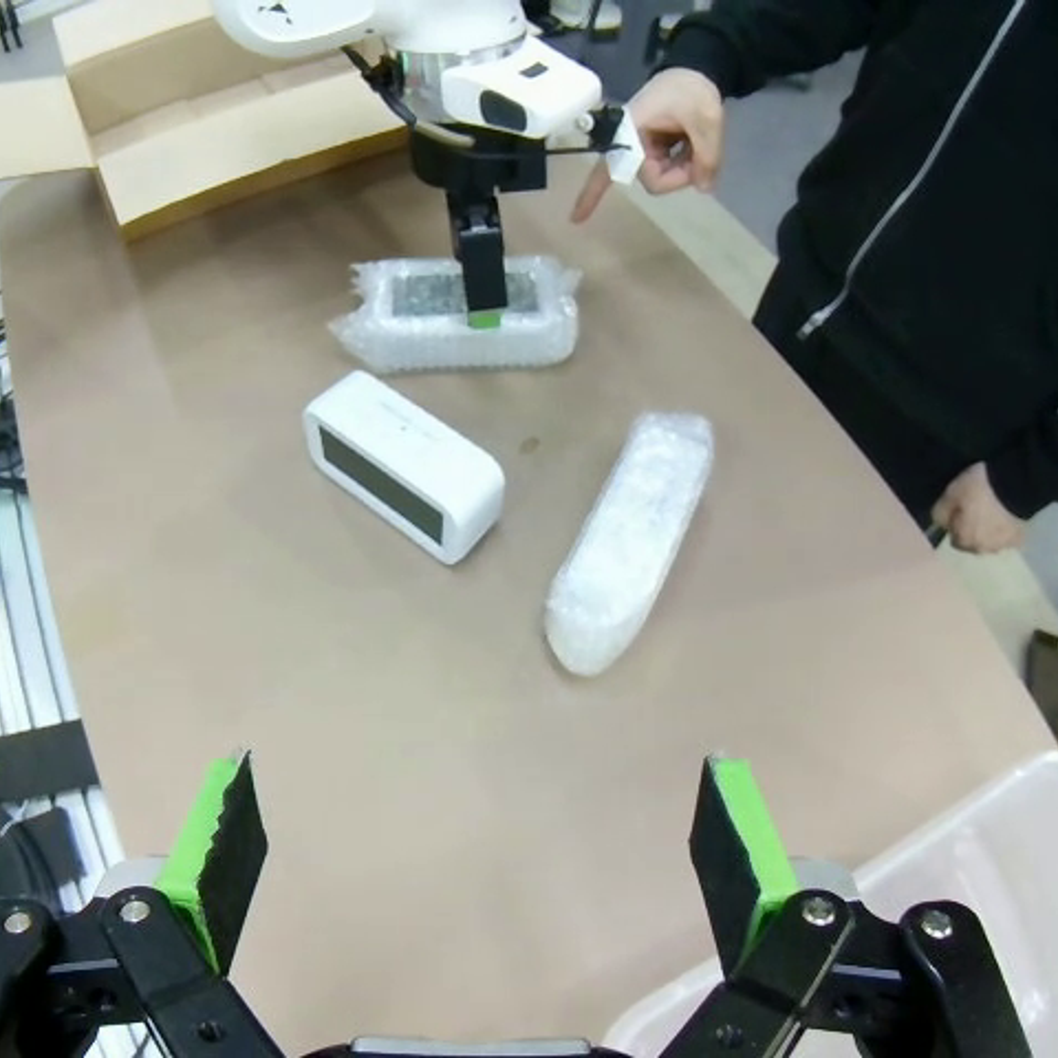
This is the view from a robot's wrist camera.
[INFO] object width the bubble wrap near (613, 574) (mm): 54
